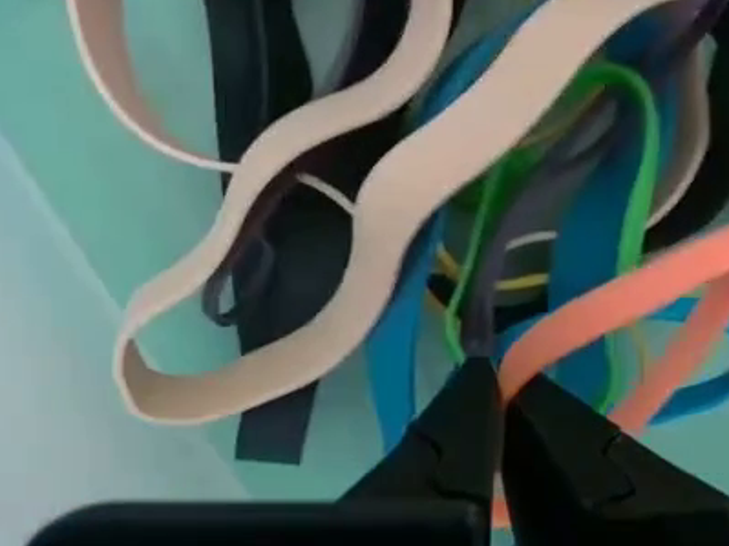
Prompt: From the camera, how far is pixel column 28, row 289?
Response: 17.0 centimetres

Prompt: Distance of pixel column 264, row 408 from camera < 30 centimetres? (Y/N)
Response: Y

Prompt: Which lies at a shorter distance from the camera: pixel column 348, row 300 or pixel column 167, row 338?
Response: Pixel column 348, row 300

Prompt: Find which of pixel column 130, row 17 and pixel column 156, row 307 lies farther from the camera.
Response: Pixel column 130, row 17

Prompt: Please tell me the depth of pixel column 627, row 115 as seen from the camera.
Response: 10.9 centimetres

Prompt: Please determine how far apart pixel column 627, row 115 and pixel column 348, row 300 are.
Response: 6.6 centimetres

